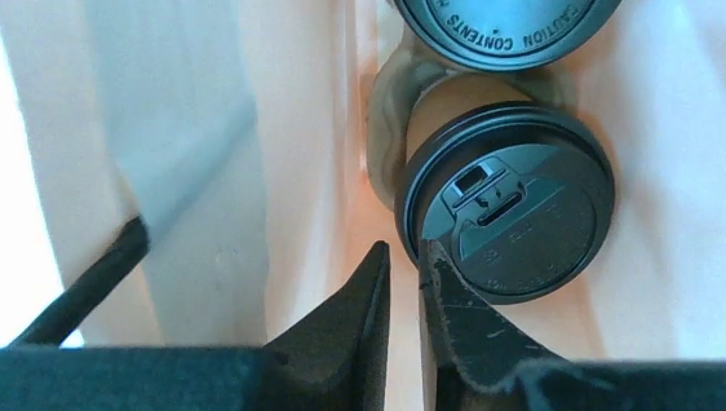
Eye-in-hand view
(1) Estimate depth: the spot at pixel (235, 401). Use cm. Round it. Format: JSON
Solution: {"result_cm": 3}
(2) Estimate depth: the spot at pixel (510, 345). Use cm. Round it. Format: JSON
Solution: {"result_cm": 8}
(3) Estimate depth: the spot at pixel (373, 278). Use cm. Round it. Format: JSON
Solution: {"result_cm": 11}
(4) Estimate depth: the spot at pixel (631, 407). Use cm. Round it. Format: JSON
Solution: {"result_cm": 3}
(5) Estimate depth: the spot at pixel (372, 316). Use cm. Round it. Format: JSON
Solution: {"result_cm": 10}
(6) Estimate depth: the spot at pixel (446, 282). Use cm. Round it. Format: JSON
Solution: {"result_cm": 11}
